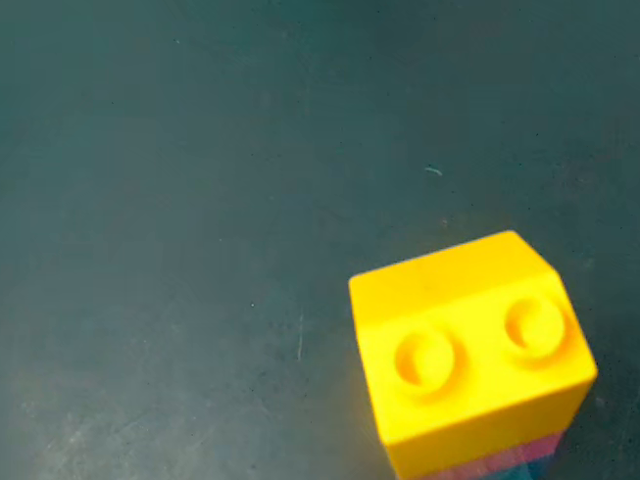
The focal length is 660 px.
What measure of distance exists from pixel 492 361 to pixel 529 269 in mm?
16

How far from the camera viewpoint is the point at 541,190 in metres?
0.22

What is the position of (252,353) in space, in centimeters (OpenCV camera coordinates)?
(-1.9, 3.1, 20.7)

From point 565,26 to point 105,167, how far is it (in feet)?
0.60

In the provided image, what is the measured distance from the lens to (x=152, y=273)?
22.3 centimetres

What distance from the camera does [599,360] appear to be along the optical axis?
19.1cm

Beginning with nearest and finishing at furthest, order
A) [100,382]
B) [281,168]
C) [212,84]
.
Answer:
[100,382] < [281,168] < [212,84]

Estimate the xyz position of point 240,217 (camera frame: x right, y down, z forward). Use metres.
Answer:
(-0.026, -0.008, 0.228)

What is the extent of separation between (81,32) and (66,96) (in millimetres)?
32

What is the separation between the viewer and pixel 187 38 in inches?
10.60

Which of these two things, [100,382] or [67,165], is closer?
[100,382]

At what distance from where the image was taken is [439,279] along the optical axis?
113 millimetres

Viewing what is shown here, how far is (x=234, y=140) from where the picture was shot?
0.24 meters

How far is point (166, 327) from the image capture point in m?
0.21

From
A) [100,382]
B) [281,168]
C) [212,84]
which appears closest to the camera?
[100,382]

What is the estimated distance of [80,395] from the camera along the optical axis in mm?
208

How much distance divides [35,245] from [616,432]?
19.2cm

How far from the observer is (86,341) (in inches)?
8.48

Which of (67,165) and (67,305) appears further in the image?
(67,165)

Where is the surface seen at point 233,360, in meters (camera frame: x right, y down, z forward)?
(-0.025, 0.033, 0.206)

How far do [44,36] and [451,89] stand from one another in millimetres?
169

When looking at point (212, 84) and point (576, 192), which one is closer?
point (576, 192)
